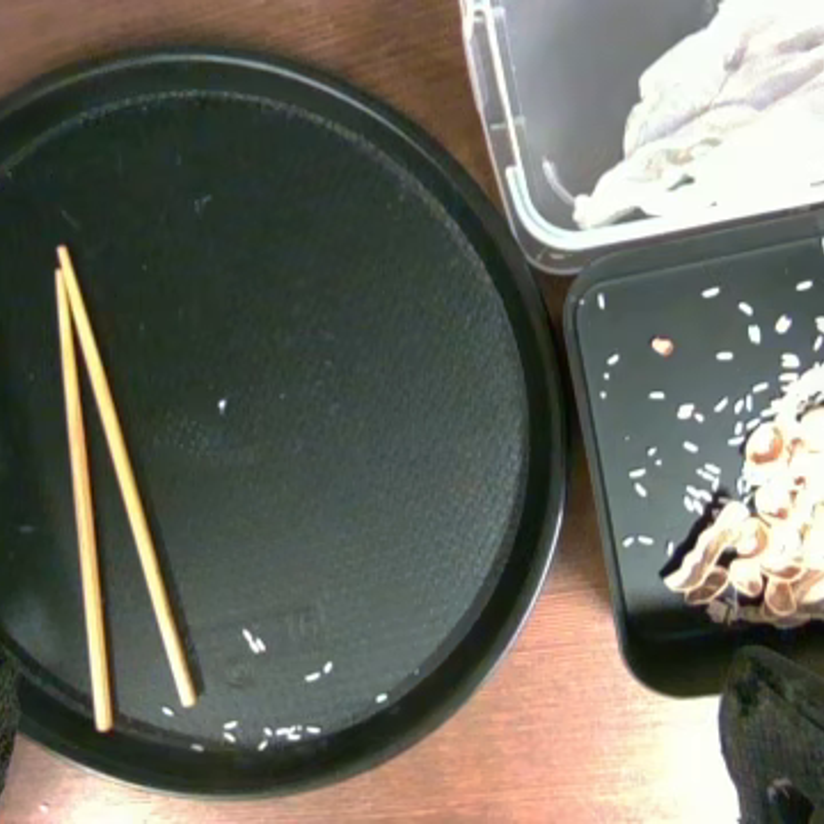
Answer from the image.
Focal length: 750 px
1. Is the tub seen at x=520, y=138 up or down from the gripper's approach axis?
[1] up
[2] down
1
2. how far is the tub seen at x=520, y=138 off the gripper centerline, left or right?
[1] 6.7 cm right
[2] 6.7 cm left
1
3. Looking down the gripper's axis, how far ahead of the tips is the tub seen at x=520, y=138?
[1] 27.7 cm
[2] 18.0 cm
1
